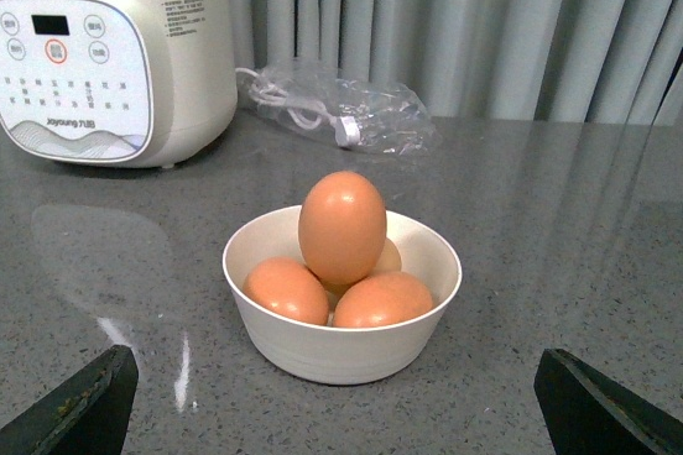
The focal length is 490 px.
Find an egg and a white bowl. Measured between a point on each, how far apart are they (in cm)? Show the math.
Egg: at (343, 226), depth ≈ 22.9 cm
White bowl: at (343, 349), depth ≈ 21.4 cm
Gap across the image ≈ 5.4 cm
Depth gap = 22.9 - 21.4 = 1.5 cm
Distance = sqrt(gap across the image^2 + depth gap^2) = sqrt(5.4^2 + 1.5^2) = 5.6 cm
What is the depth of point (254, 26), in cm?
63.5
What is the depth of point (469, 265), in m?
0.335
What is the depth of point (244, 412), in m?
0.225
